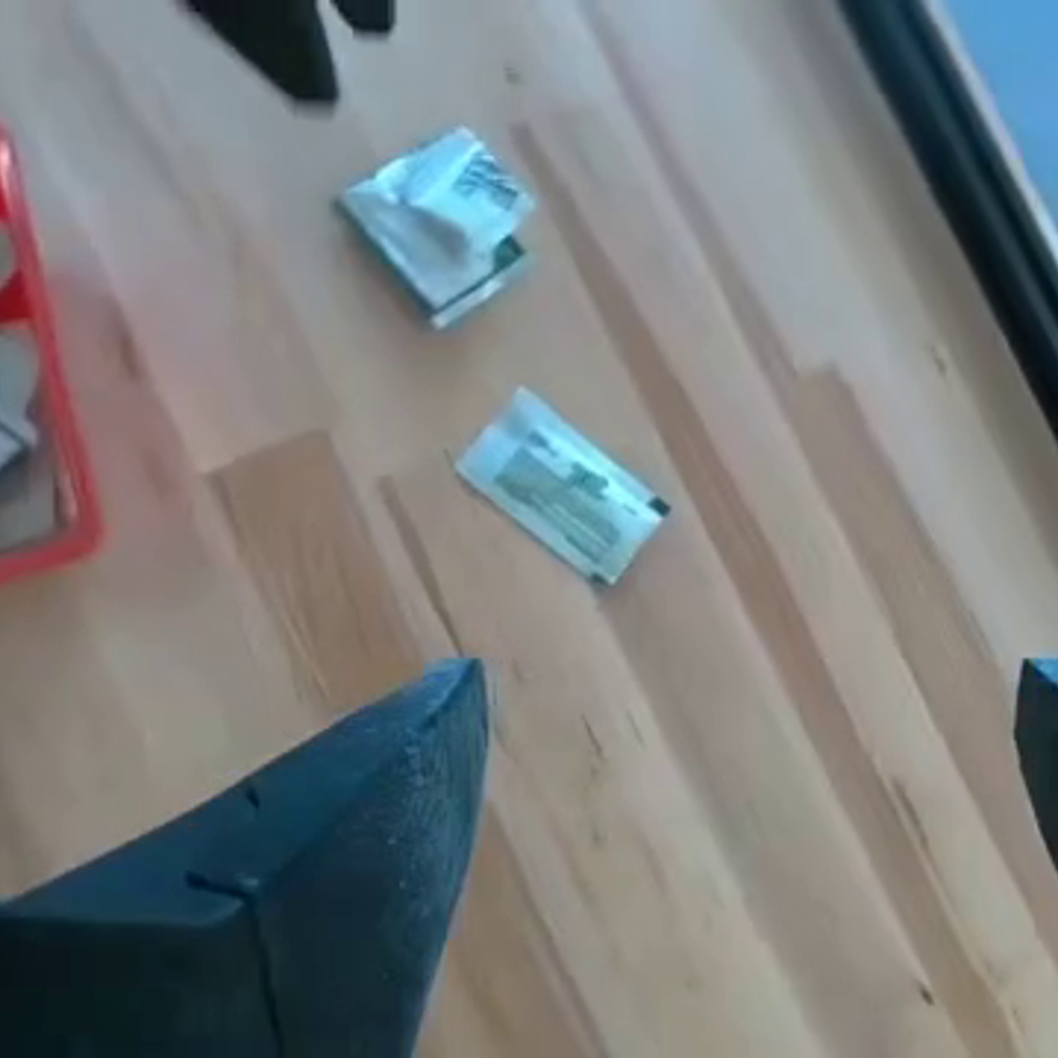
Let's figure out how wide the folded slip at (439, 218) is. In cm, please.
4.9
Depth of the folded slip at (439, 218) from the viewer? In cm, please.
30.3
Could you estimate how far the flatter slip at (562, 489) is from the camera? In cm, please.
30.7
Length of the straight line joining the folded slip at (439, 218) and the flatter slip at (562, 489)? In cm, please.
9.5
